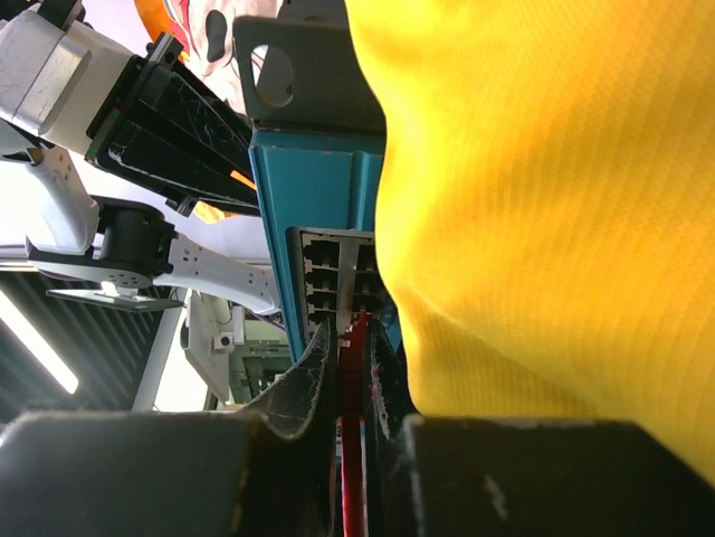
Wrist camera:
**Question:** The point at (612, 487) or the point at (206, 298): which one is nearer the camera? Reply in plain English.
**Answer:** From the camera's viewpoint, the closer of the point at (612, 487) and the point at (206, 298) is the point at (612, 487).

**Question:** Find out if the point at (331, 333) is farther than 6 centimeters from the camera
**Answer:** Yes.

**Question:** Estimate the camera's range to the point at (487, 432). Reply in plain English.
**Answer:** Relative to the camera, the point at (487, 432) sits at a depth of 3.3 centimeters.

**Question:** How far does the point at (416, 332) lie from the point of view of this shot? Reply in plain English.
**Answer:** Relative to the camera, the point at (416, 332) sits at a depth of 7.6 centimeters.

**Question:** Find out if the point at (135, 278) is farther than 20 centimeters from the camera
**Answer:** Yes.

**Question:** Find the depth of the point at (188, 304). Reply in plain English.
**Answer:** The distance from the camera to the point at (188, 304) is 100.4 centimeters.

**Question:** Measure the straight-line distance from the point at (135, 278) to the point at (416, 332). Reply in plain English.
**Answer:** The Euclidean distance from the point at (135, 278) to the point at (416, 332) measures 52.4 centimeters.

